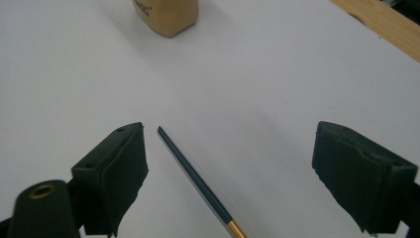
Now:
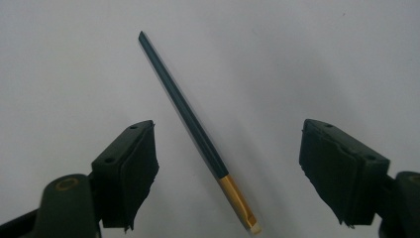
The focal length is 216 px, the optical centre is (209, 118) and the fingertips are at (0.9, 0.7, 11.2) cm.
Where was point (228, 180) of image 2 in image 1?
[233, 225]
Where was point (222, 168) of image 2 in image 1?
[227, 215]
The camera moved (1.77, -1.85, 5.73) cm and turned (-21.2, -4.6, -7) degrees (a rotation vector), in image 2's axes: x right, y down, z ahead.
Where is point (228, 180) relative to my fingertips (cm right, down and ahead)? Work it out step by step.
In image 1: (233, 225)
Lens distortion: small
Without the rotation = (233, 225) rotated by (21.2, 4.6, 7) degrees = (240, 141)
Shift in y = 141 - 180 = -39 px
Pixels from centre = 141 - 118 = 23 px
Depth = (focal length * move down - pixels from centre * move ahead) / shift = (216 * (-1.85) - 23 * 5.73) / (-39) = (-399.6 - 131.79) / (-39) = -531.39 / (-39) = 13.6 cm
Right of the camera = (x - centre x) * depth / focal length = (228 - 209) * 13.6 / 216 = 1.2 cm
Down from the camera = (y - centre y) * depth / focal length = (180 - 118) * 13.6 / 216 = 3.9 cm
From the fingertips = (right, down, depth) - fingertips = (1.2, 3.9, 13.6) - (0.9, 0.7, 11.2) = (0.3, 3.2, 2.4) cm
Between the fingers? no
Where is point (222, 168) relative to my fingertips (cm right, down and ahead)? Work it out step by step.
In image 1: (227, 215)
Lens distortion: small
Without the rotation = (227, 215) rotated by (21.2, 4.6, 7) degrees = (236, 132)
Shift in y = 132 - 168 = -36 px
Pixels from centre = 132 - 118 = 14 px
Depth = (focal length * move down - pixels from centre * move ahead) / shift = (216 * (-1.85) - 14 * 5.73) / (-36) = (-399.6 - 80.22) / (-36) = -479.82 / (-36) = 13.3 cm
Right of the camera = (x - centre x) * depth / focal length = (222 - 209) * 13.3 / 216 = 0.8 cm
Down from the camera = (y - centre y) * depth / focal length = (168 - 118) * 13.3 / 216 = 3.1 cm
From the fingertips = (right, down, depth) - fingertips = (0.8, 3.1, 13.3) - (0.9, 0.7, 11.2) = (-0.1, 2.4, 2.1) cm
Between the fingers? no
